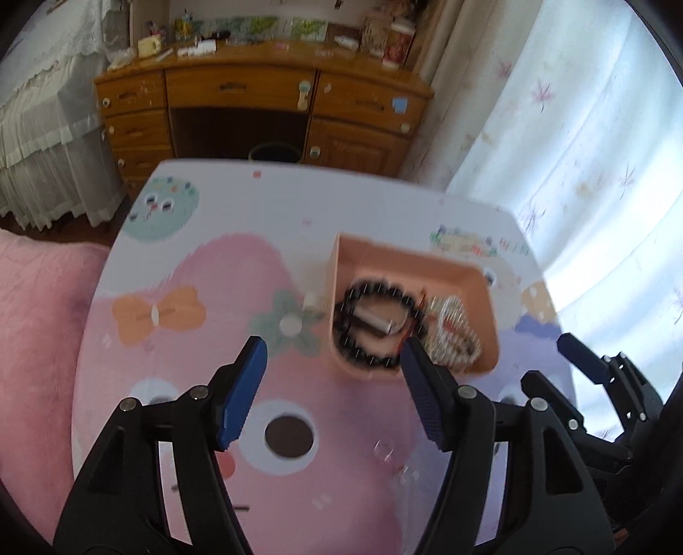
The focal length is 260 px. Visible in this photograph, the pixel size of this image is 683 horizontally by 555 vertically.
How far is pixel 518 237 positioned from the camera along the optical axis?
41.3cm

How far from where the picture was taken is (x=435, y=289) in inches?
11.77

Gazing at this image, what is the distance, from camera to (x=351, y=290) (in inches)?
9.42

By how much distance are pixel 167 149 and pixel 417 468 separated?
110.9 centimetres

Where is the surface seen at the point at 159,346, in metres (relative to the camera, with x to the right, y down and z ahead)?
(-0.167, 0.074, 0.201)

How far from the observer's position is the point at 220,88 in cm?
60.8

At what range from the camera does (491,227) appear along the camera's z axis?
1.323 feet

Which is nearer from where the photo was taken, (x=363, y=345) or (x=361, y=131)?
(x=363, y=345)

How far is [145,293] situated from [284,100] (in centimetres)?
69.0

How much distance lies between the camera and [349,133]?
0.76 m

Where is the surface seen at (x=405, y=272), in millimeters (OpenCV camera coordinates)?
(81, 5, 294)

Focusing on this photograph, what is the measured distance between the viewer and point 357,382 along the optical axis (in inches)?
8.86

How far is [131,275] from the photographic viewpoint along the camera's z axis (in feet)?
0.75

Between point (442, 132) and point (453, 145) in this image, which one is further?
point (442, 132)

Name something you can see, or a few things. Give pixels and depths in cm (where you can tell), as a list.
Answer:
- folding table (238,204): 31.2 cm
- small silver cylinder (373,319): 23.6 cm
- black bead bracelet (354,337)
- small tray (427,265): 27.9 cm

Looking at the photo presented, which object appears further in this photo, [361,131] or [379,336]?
[361,131]

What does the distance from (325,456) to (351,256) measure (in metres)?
0.20

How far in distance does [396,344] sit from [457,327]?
0.08 m
